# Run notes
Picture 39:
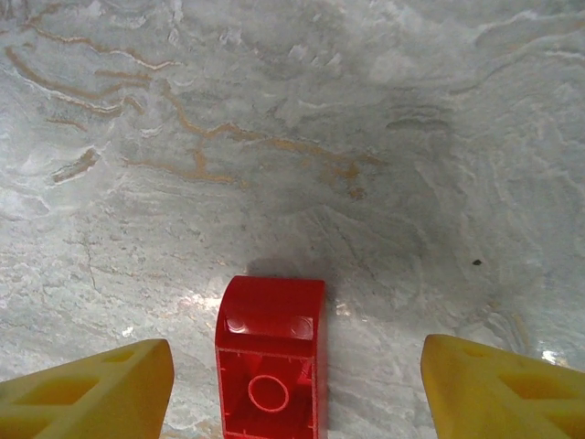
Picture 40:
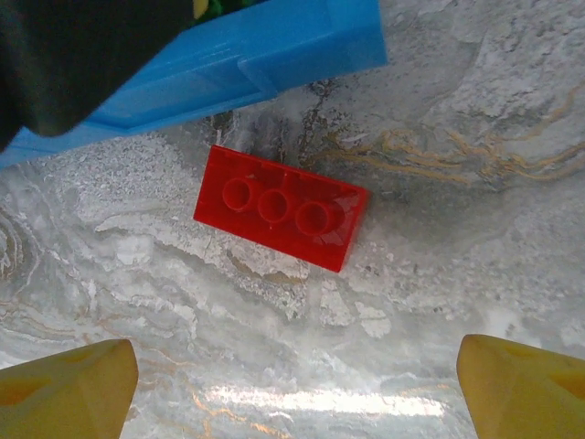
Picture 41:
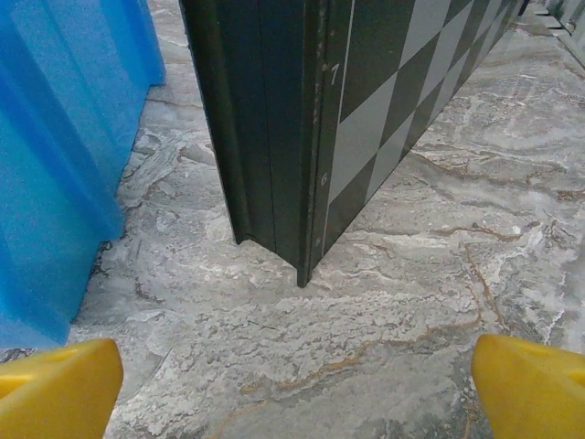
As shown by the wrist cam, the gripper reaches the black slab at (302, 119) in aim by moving up.
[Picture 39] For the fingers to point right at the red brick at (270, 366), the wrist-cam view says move down.
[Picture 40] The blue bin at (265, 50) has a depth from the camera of 10.1cm.
